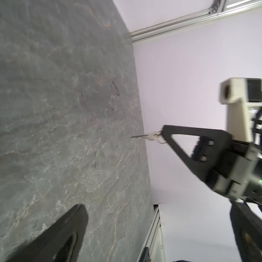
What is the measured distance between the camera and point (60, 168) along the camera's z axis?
204mm

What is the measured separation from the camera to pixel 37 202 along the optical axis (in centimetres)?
17.3

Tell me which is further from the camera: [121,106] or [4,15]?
[121,106]

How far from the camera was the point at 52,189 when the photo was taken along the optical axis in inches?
7.51

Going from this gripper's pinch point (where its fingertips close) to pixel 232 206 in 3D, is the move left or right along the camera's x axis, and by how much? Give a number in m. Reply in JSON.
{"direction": "right", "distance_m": 0.045}

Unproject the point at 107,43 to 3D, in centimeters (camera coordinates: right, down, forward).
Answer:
(-5.6, -21.3, 39.5)

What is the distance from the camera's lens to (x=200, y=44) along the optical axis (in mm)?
592

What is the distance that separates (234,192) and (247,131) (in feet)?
0.24

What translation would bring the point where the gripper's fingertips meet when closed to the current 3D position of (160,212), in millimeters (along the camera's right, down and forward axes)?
(120, 289, 552)

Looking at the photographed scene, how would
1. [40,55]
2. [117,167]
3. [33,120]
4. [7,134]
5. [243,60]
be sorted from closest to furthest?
1. [7,134]
2. [33,120]
3. [40,55]
4. [117,167]
5. [243,60]

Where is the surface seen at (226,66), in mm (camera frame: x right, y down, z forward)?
(400, -254, 556)

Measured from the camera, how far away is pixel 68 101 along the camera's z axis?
0.23m

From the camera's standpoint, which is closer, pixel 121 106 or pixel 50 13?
pixel 50 13

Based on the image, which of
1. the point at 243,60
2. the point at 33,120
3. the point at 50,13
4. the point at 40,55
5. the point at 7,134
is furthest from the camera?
the point at 243,60

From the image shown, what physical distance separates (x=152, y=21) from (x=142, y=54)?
4.99 inches

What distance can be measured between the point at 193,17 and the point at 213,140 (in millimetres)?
646

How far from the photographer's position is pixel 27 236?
0.16 m

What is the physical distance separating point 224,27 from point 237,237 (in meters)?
0.75

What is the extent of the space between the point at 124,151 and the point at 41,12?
0.942ft

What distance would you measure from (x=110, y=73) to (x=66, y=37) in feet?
0.47

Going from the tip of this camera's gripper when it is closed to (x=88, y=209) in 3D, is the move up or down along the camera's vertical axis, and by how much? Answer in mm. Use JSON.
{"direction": "down", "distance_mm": 62}

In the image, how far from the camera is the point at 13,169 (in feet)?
0.52

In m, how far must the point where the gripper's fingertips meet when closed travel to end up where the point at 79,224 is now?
0.05

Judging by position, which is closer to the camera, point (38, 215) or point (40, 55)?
point (38, 215)

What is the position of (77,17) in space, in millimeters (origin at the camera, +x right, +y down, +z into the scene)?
(-95, -193, 287)

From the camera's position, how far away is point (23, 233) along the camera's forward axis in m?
0.16

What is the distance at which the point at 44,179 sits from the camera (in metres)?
0.18
